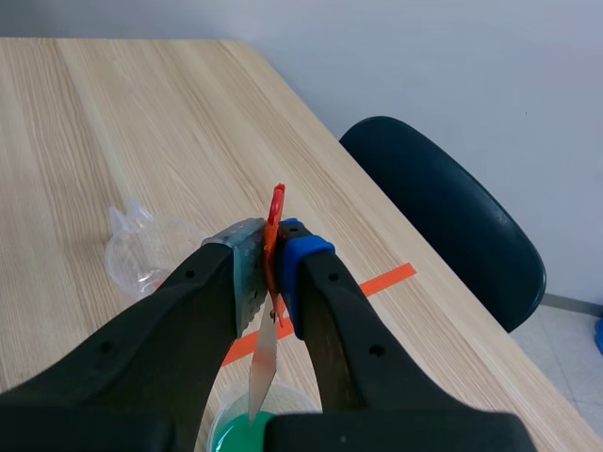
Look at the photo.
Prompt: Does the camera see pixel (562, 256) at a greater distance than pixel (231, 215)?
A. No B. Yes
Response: B

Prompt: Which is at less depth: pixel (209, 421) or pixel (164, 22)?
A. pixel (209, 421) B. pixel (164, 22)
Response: A

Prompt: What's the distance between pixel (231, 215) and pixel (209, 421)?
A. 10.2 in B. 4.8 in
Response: A

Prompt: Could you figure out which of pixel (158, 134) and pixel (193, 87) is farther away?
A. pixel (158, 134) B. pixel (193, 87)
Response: B

